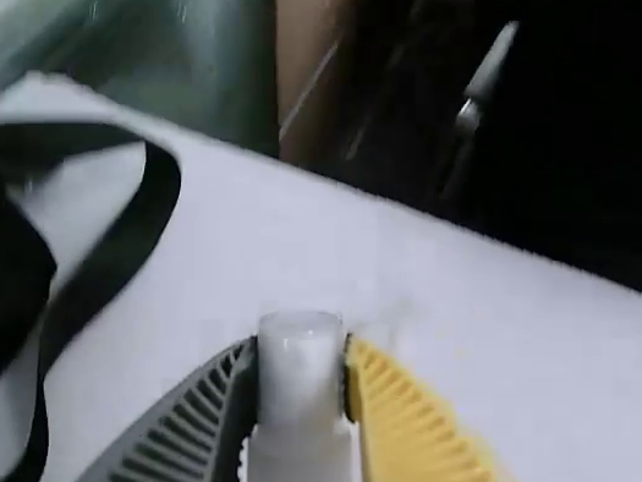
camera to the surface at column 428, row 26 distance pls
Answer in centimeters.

177.9 centimeters.

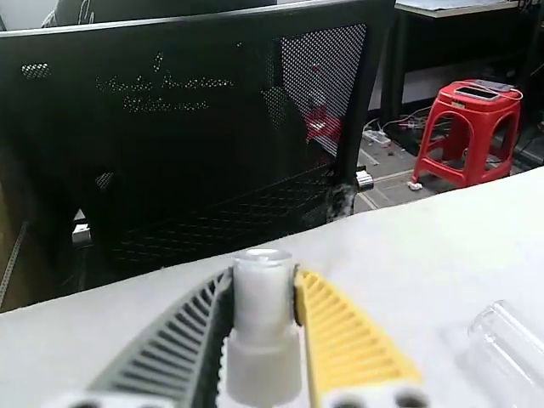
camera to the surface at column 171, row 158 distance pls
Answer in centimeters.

48.9 centimeters.

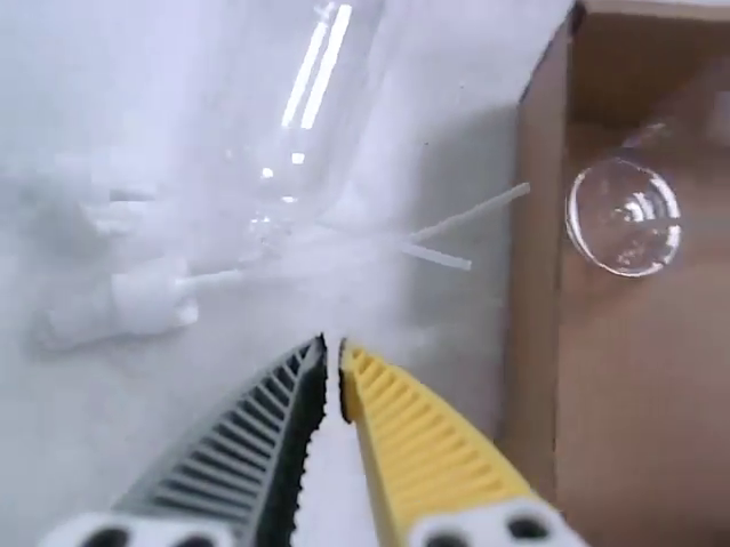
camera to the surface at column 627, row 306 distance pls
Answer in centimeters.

15.6 centimeters.

